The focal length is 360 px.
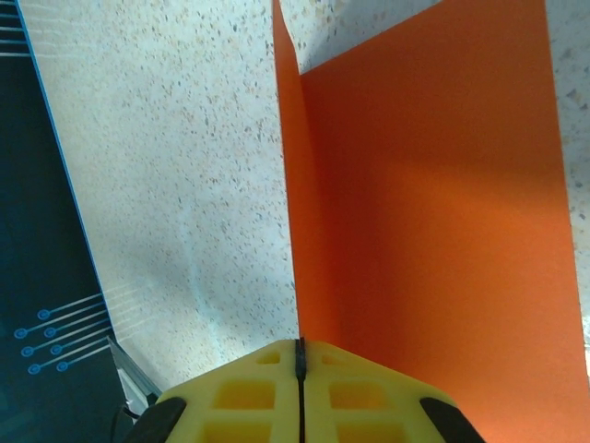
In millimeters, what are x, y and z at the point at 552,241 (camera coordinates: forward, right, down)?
(105, 76, 5)

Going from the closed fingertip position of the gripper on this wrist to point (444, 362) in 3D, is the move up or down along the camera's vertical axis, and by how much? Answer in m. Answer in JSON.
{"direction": "down", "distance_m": 0.018}

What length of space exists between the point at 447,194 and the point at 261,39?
118mm

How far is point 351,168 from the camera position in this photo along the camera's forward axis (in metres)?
0.149

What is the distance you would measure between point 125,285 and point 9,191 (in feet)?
0.940

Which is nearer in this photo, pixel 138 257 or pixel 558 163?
pixel 558 163

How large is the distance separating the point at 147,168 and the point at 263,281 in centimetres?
17.2

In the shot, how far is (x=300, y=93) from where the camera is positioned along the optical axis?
0.157 meters

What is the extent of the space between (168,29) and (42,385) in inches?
27.47

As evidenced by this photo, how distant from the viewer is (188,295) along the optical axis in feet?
1.111

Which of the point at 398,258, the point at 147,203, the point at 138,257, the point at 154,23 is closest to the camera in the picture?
the point at 398,258

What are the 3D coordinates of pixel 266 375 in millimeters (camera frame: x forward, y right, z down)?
(71, -6, 29)

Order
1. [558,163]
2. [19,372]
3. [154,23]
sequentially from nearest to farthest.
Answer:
[558,163] < [154,23] < [19,372]

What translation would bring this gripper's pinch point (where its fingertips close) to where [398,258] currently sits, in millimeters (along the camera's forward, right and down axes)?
(50, 39, -21)

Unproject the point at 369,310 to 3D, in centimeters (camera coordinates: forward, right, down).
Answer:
(15.9, 3.2, 3.8)

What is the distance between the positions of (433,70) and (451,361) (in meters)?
0.105

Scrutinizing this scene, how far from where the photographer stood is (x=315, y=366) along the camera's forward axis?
0.243ft

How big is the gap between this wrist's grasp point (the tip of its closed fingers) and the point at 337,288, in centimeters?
7.9

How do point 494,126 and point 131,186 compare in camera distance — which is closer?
point 494,126

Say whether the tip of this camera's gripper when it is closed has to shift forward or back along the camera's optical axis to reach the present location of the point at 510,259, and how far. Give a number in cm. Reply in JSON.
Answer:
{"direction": "forward", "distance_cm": 2.1}

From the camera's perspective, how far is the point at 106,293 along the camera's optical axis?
60.9 cm

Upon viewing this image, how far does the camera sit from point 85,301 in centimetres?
67.8

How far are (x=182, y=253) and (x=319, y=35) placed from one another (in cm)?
22.8

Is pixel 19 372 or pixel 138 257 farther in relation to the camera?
pixel 19 372

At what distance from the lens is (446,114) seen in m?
0.117

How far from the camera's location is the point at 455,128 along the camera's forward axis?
116 mm

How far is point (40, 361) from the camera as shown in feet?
2.101
